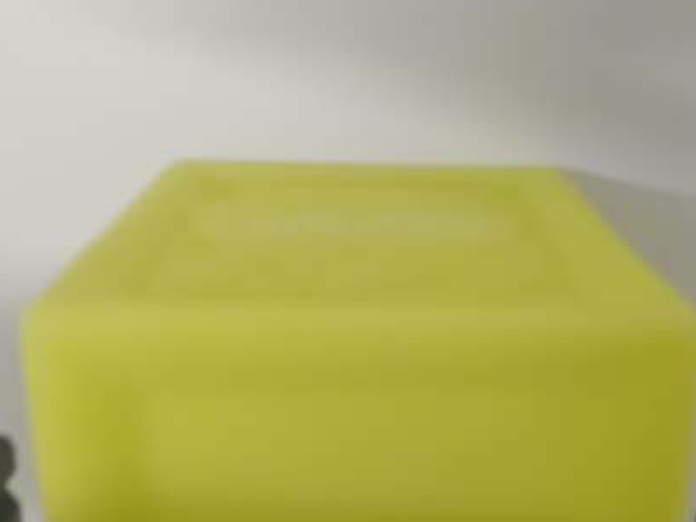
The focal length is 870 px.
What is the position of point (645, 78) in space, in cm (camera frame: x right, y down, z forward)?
(3.9, -2.4, 11.4)

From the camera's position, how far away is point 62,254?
123mm

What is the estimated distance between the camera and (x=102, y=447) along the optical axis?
77 millimetres

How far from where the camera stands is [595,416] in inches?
2.97

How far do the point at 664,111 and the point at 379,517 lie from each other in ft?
0.226

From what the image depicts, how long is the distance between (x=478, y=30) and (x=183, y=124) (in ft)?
0.135

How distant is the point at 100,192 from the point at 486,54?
0.182 ft

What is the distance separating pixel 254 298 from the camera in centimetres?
7.7

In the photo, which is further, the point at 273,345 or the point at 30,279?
the point at 30,279

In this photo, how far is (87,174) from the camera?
11.9 centimetres

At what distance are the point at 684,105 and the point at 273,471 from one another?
0.075m

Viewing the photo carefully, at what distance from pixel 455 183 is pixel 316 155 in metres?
0.020

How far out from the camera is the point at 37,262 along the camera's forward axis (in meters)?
0.123

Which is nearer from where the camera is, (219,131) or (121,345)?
(121,345)

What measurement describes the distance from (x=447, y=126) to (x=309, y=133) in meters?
0.019

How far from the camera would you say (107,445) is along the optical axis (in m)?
0.077

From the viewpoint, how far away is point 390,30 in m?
0.113

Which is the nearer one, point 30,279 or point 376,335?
point 376,335

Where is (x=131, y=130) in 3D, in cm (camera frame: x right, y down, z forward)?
(-2.9, -1.8, 11.8)

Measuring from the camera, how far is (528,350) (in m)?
0.074

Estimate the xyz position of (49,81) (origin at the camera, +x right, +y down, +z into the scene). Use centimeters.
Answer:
(-3.9, -2.4, 11.6)
